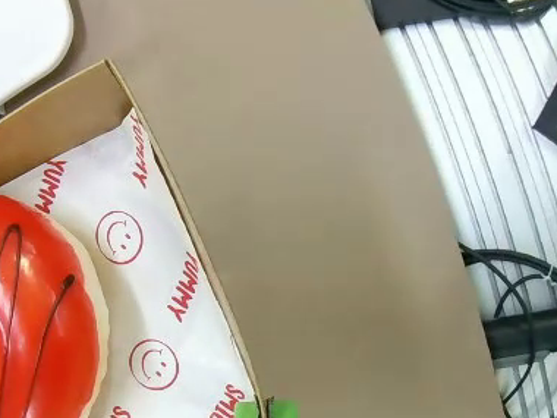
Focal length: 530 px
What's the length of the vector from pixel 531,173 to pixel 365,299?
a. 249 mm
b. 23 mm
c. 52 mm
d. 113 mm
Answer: a
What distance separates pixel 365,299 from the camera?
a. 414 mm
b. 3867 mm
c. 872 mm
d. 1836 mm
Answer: a
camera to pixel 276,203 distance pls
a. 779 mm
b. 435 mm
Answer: b
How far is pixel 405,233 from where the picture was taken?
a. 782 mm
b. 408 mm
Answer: b
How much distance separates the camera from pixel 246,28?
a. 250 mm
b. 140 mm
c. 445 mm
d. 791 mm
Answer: c
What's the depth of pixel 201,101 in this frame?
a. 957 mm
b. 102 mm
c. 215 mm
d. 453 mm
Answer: d
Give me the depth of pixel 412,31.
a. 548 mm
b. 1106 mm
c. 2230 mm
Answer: a
